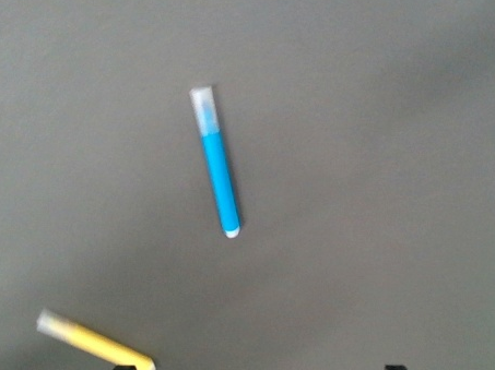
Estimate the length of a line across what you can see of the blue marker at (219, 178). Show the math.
Real size: about 13.5 cm
Opposite edges: (200, 87), (232, 237)
Apparent size = sqrt((232 - 200)^2 + (237 - 87)^2) = 153 px
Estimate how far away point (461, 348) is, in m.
0.52
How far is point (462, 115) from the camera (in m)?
0.35
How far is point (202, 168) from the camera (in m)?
0.36
